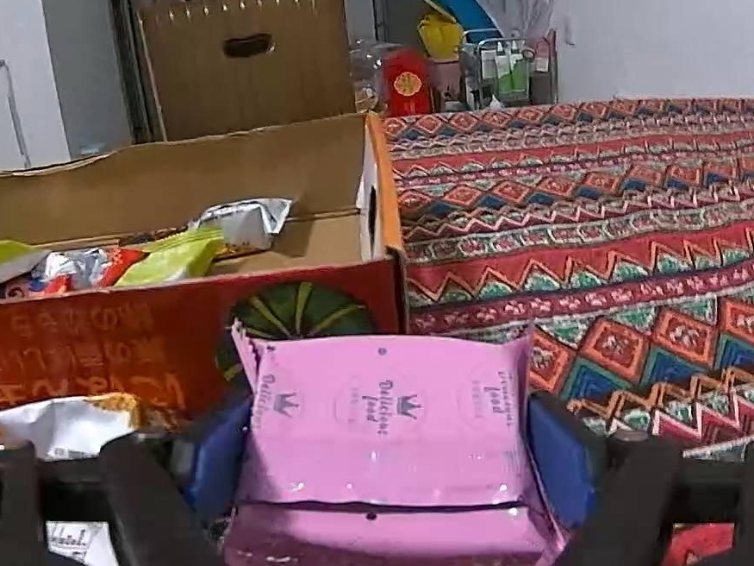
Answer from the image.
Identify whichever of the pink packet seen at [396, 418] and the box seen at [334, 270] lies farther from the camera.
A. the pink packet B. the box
B. the box
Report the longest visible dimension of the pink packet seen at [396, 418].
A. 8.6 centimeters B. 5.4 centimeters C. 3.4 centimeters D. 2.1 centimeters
B. 5.4 centimeters
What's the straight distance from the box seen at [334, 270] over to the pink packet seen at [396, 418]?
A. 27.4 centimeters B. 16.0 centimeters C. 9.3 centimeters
C. 9.3 centimeters
